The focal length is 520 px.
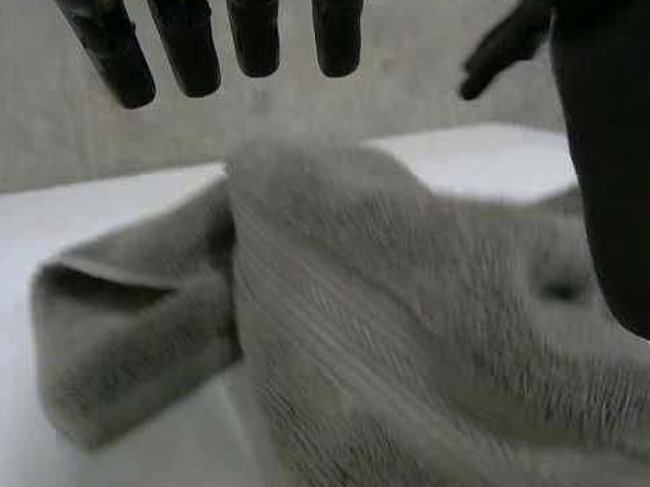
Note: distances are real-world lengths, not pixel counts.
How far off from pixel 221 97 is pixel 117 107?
0.402 feet

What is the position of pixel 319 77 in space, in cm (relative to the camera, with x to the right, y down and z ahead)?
(-0.7, -22.6, 70.8)

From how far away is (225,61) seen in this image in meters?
0.635

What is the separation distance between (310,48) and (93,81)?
27.0cm

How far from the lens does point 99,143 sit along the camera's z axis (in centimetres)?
59.5

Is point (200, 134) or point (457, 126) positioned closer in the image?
point (200, 134)

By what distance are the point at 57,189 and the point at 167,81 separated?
0.171 meters

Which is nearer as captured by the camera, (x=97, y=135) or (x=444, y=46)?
(x=97, y=135)

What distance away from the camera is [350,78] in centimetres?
73.2

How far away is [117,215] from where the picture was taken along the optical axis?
0.483 m

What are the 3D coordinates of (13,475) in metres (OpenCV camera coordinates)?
(-0.112, 0.084, 0.192)

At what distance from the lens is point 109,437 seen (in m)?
0.210

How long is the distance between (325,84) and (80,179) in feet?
1.096

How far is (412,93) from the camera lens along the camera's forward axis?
2.617 ft

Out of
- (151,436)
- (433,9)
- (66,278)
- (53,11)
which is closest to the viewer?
(151,436)

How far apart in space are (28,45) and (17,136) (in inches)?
3.64

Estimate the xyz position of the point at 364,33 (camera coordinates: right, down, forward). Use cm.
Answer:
(5.6, -29.3, 72.1)

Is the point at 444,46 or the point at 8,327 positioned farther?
the point at 444,46

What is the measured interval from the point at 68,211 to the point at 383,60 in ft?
1.560

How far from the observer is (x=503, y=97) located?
2.964ft

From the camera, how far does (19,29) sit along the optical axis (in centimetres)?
52.4

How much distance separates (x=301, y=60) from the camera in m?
0.686

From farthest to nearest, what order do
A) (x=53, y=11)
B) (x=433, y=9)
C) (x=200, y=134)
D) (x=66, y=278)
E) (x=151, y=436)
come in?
(x=433, y=9)
(x=200, y=134)
(x=53, y=11)
(x=66, y=278)
(x=151, y=436)
